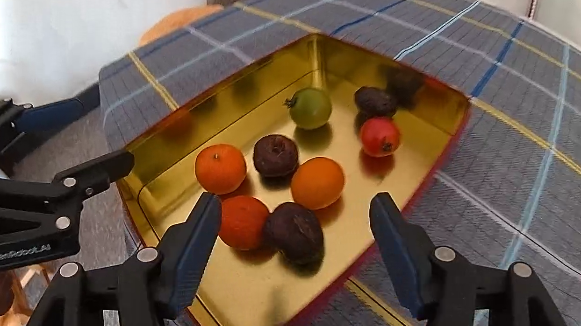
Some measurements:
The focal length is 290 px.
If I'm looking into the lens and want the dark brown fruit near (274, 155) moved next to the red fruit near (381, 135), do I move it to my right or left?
Left.
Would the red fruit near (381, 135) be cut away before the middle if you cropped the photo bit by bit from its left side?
No.
